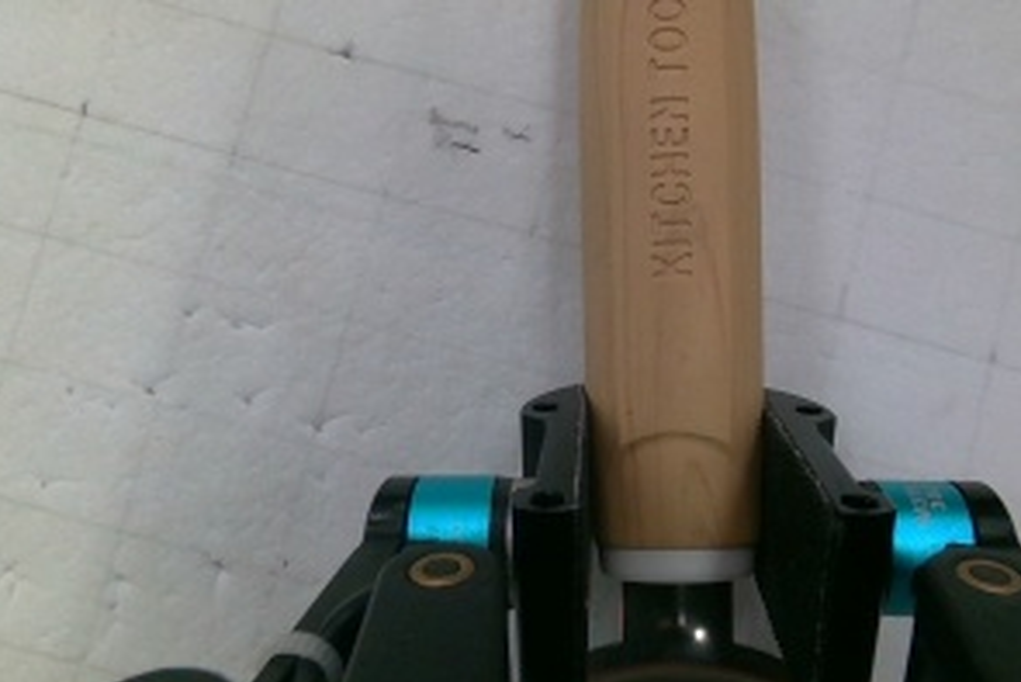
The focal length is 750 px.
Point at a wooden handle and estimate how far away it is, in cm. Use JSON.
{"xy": [673, 178], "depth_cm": 8.3}
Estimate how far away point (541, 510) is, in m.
0.068
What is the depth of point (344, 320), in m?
0.112
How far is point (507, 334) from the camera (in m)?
0.113
